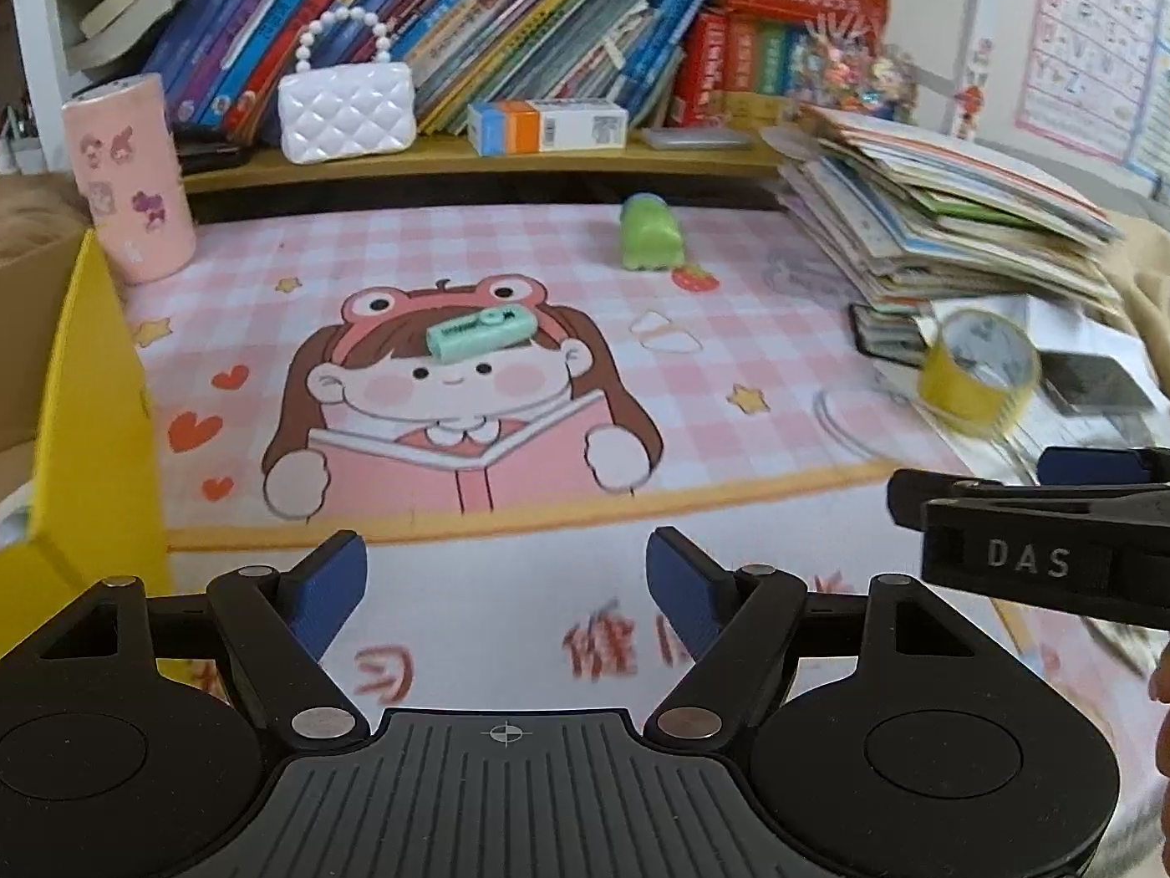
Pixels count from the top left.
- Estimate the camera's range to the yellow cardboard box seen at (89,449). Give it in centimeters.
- It's 18.2 centimeters away.
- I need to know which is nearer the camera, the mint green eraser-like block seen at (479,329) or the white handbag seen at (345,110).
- Looks like the mint green eraser-like block.
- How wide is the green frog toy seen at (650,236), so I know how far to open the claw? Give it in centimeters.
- Just about 4.7 centimeters.
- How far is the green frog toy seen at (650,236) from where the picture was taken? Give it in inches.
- 17.4 inches.
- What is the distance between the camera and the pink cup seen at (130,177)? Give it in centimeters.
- That's 39.1 centimeters.
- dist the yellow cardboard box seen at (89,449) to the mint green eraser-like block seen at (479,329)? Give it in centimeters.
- roughly 23.4 centimeters
